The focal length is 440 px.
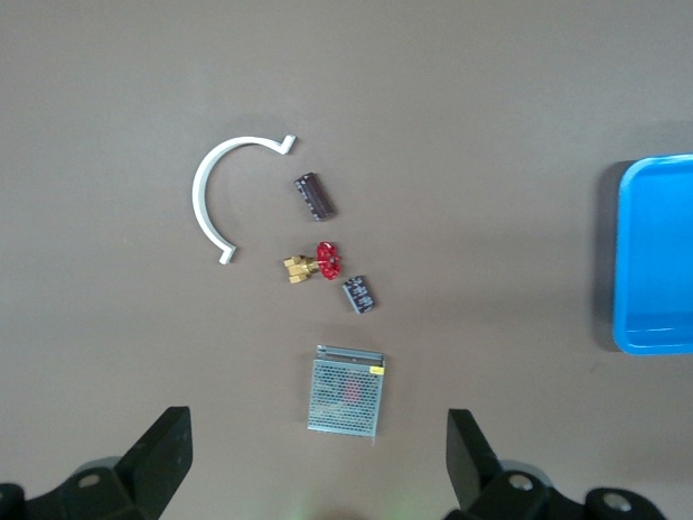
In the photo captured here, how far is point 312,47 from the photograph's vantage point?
571 millimetres

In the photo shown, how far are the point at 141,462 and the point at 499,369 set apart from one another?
0.596 metres

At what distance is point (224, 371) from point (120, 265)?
0.220 metres

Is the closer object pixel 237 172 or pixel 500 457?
pixel 237 172

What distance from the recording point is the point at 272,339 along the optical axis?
64.3 cm

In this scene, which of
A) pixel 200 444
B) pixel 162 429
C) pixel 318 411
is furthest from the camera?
pixel 200 444

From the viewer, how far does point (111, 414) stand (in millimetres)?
680

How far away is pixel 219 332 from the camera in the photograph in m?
0.646

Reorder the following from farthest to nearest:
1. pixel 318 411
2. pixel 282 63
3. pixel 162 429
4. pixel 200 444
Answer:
pixel 200 444
pixel 318 411
pixel 282 63
pixel 162 429

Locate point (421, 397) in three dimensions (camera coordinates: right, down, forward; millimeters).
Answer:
(112, 205, 645)

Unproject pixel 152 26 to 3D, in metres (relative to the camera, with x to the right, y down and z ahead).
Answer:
(-0.258, -0.310, 0.577)

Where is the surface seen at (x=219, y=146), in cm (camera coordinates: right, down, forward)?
(-16.9, -15.2, 58.0)

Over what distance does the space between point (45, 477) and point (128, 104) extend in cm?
61.8

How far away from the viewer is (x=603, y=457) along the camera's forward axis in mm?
645

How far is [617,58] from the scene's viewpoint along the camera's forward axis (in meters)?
0.552

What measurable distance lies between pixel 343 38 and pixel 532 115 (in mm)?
267

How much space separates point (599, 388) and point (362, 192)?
1.472 ft

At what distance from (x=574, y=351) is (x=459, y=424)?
1.876 feet

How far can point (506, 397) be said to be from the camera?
0.637 m

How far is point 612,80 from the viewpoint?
55.7cm

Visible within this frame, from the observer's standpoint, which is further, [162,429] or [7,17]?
[7,17]

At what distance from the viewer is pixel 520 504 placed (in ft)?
0.312
